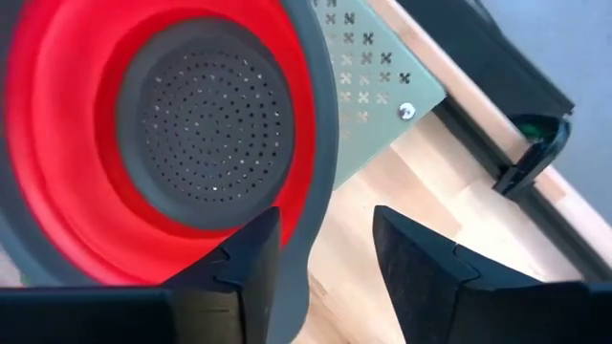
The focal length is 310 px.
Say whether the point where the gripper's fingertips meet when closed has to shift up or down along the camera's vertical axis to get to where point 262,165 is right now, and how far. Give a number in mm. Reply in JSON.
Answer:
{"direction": "up", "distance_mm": 22}

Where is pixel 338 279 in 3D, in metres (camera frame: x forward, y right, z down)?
(0.355, 0.038, 0.123)

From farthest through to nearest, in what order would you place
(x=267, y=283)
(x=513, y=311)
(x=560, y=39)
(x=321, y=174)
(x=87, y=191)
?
1. (x=560, y=39)
2. (x=87, y=191)
3. (x=321, y=174)
4. (x=267, y=283)
5. (x=513, y=311)

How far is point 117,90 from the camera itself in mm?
209

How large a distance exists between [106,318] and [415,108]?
0.182m

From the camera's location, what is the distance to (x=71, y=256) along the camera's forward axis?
179 mm

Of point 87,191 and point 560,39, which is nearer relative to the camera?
point 87,191

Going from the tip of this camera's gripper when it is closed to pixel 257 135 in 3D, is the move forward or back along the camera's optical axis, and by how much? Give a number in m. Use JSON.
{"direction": "forward", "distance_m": 0.092}

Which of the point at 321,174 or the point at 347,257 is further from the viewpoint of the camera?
the point at 347,257

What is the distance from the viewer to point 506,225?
0.998ft

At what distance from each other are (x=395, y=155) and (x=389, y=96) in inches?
5.63

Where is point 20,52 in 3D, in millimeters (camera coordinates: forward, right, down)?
(167, -154, -65)

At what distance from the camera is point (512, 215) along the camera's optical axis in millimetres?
302

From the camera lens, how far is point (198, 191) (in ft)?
0.714

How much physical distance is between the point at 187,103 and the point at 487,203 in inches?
11.30

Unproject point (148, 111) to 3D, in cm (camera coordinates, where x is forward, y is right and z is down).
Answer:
(21.7, -10.9, -4.2)

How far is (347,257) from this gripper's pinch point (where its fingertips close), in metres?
0.254

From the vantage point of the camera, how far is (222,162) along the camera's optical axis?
0.211 m

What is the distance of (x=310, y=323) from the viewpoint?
14.61 inches

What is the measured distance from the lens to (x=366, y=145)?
0.199 meters

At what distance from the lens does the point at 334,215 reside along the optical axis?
345 mm

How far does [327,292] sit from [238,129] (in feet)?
0.786

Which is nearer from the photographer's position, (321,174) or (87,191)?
(321,174)

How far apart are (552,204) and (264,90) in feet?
0.904

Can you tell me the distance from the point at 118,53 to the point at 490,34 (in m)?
0.309

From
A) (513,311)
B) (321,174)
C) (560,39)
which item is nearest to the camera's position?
(513,311)

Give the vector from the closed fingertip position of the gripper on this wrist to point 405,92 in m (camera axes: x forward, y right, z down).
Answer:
(0.075, 0.049, -0.066)
